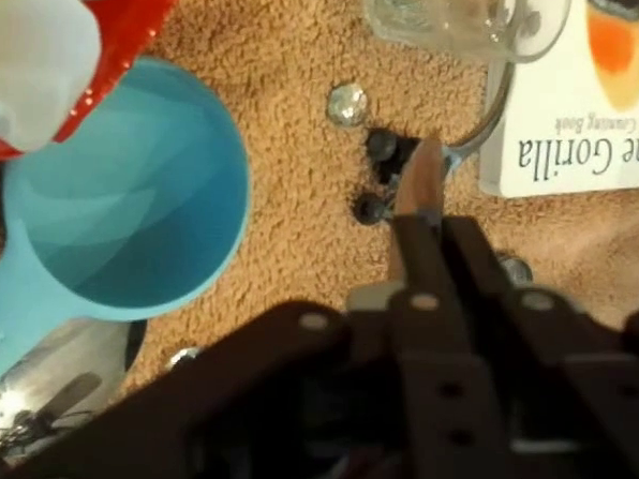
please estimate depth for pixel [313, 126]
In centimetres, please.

about 29.1 centimeters

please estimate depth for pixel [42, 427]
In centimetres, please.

about 21.6 centimeters

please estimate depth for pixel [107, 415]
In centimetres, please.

about 9.9 centimeters

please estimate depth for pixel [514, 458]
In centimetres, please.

about 8.8 centimeters

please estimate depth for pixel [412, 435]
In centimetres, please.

about 9.0 centimeters

